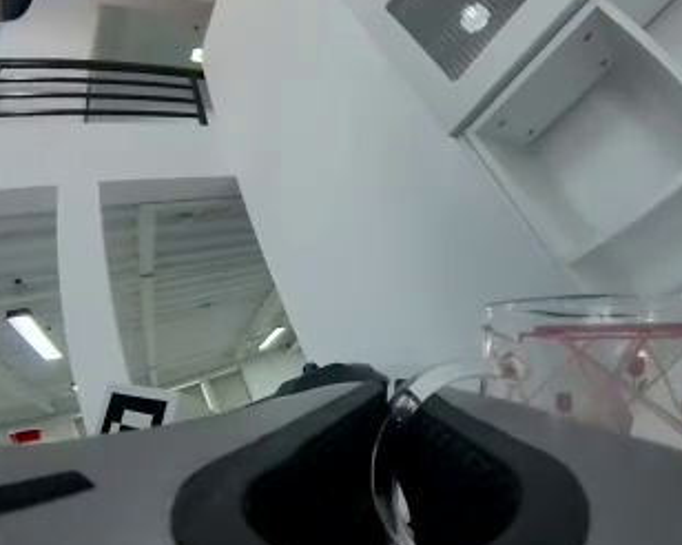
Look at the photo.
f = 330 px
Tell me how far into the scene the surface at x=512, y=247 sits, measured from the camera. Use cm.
70.6 cm
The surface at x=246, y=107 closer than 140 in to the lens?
yes
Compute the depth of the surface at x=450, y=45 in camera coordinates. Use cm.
44.4 cm
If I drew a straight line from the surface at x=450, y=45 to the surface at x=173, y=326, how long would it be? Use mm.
4560 mm
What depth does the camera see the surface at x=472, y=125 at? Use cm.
46.2 cm
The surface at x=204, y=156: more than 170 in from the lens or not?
no
